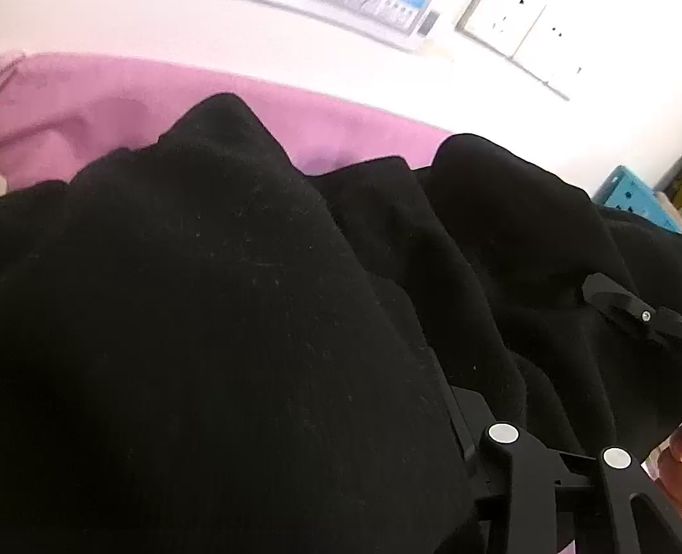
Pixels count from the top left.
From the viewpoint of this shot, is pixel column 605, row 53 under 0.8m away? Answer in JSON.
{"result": true}
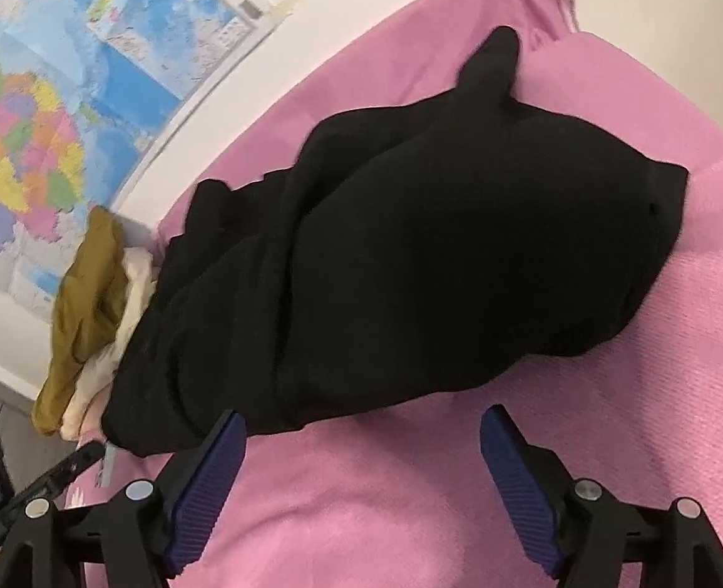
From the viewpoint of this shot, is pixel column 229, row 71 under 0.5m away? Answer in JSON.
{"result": true}
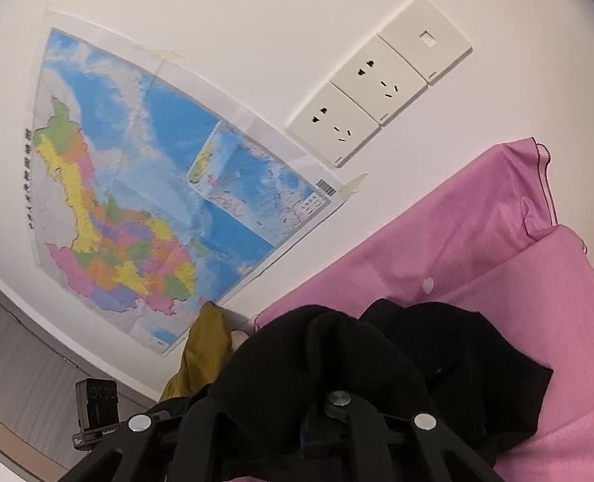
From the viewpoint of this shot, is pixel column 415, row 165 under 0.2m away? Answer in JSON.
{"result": false}
